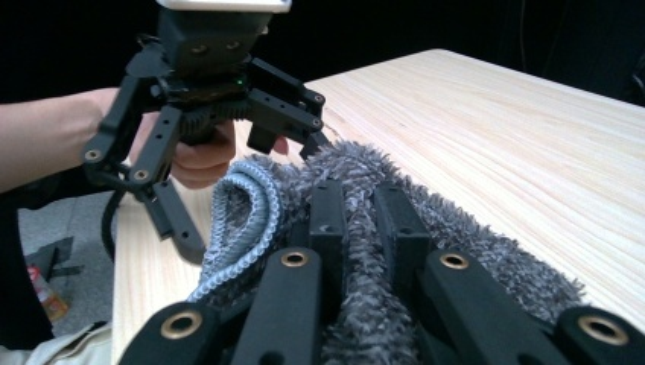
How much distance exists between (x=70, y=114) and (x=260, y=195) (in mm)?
281

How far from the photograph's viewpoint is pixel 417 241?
0.07m

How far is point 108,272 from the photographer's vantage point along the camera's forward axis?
1.20 m

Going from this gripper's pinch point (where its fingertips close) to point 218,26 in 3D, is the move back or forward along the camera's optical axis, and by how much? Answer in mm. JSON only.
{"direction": "forward", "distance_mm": 57}

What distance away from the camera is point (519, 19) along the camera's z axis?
4.212 ft

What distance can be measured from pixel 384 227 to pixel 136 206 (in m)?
0.34

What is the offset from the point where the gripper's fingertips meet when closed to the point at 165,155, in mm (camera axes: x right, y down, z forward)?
(-88, -20, 53)

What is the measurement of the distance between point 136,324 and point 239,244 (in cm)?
20.5

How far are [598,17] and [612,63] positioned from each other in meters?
0.20

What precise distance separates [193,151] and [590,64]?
1614mm

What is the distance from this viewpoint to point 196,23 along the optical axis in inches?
6.47

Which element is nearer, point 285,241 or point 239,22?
point 285,241

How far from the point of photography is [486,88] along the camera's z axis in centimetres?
49.3

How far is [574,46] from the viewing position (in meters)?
1.27

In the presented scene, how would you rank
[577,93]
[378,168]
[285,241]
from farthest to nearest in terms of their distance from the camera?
[577,93], [378,168], [285,241]

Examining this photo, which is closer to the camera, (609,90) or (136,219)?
(136,219)

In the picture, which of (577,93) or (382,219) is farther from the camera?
(577,93)

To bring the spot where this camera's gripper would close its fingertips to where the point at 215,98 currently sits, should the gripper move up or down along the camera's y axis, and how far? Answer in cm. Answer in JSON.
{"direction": "up", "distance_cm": 5.7}

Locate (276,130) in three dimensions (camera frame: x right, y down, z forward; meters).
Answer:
(-0.029, -0.033, 0.212)

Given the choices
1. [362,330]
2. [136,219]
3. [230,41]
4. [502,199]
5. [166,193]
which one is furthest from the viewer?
[136,219]

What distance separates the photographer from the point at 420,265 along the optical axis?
0.239ft

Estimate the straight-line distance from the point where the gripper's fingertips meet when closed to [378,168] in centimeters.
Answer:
1.9

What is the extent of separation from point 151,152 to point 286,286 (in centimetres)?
13.3

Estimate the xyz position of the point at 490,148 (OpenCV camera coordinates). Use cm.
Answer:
(18.7, -3.8, 36.6)

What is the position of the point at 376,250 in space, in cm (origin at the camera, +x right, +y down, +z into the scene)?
(1.4, 1.7, 8.5)

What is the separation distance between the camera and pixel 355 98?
51.3 centimetres

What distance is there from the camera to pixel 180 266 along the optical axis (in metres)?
0.28
